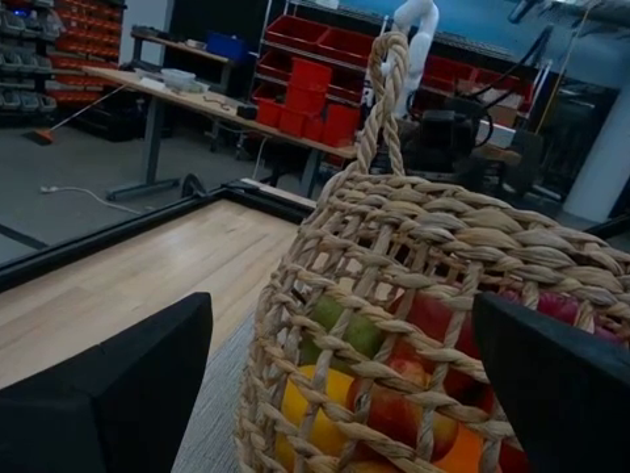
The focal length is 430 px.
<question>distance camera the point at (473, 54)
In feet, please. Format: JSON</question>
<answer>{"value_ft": 12.4}</answer>
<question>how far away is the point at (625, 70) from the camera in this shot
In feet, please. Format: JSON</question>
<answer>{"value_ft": 13.1}</answer>
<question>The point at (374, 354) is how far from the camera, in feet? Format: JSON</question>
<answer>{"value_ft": 0.6}</answer>
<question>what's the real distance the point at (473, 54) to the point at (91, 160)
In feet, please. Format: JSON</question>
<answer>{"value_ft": 11.2}</answer>
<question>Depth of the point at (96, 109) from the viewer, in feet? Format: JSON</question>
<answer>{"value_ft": 13.7}</answer>
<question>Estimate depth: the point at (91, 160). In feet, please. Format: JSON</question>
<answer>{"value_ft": 11.5}</answer>
